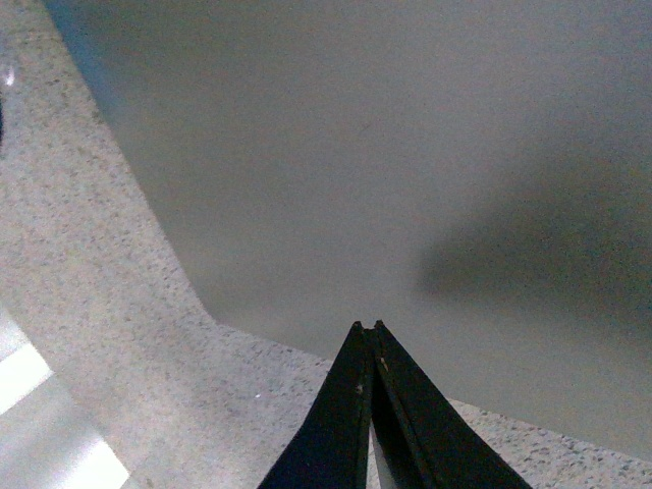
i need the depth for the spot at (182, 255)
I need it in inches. 8.6
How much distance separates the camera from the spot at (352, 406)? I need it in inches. 2.8
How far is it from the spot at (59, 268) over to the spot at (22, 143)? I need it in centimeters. 8.9
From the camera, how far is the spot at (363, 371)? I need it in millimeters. 80
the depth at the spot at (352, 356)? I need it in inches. 3.3
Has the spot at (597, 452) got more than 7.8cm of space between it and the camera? Yes
